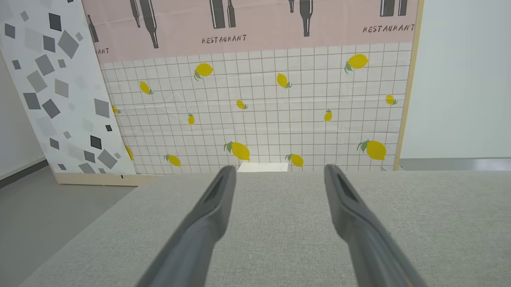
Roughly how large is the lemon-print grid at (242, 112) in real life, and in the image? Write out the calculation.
Physical span ~ 125.8 cm
Opposite edges: (117, 117), (402, 106)
Apparent span = sqrt((402 - 117)**2 + (117 - 106)**2) = 285 px
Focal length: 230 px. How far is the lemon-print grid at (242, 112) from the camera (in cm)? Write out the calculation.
Depth = focal length * physical span / apparent span = 230 * 125.8 / 285 = 101.5 cm
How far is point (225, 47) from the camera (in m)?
0.87
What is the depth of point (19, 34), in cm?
93.0
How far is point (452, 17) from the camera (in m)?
0.88
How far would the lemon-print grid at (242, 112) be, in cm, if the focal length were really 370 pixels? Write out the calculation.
Depth = focal length * physical span / apparent span = 370 * 125.8 / 285 = 163.3 cm
